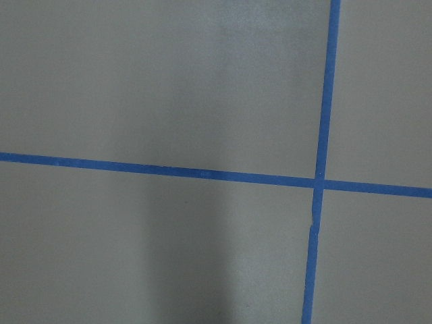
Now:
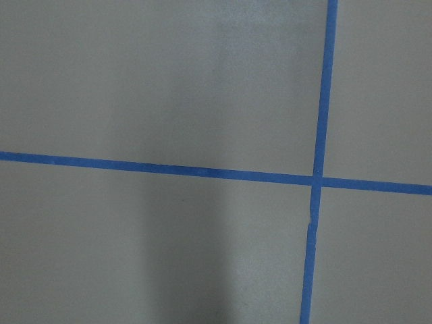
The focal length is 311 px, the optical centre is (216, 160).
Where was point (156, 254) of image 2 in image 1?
[159, 255]
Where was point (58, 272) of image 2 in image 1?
[62, 272]
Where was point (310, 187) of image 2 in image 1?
[312, 189]
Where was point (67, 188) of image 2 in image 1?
[72, 189]
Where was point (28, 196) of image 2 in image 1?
[33, 196]
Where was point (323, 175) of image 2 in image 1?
[325, 178]
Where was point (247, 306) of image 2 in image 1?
[249, 307]
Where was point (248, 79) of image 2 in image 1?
[251, 82]
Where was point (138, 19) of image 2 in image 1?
[143, 23]
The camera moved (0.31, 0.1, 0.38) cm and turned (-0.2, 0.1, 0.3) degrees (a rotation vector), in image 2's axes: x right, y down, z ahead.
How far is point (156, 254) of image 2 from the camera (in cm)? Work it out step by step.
In image 1: (159, 255)
Lens distortion: small
With the camera's turn undone = (159, 255) rotated by (0.2, -0.1, -0.3) degrees = (159, 254)
Shift in x = 159 − 156 = 3 px, too small to triangulate
Depth ≈ 34.7 cm
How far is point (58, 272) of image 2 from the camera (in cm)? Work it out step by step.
In image 1: (62, 272)
Lens distortion: small
With the camera's turn undone = (62, 272) rotated by (0.2, -0.1, -0.3) degrees = (62, 272)
Shift in x = 62 − 58 = 4 px, too small to triangulate
Depth ≈ 35.7 cm
